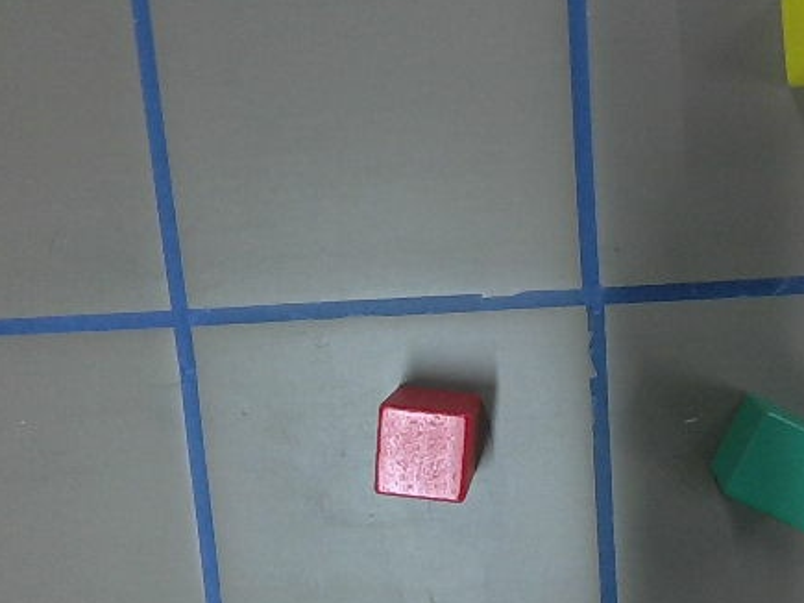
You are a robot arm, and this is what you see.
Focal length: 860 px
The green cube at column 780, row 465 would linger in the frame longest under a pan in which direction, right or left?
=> right
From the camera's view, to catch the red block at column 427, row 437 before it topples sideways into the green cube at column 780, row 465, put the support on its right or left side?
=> right
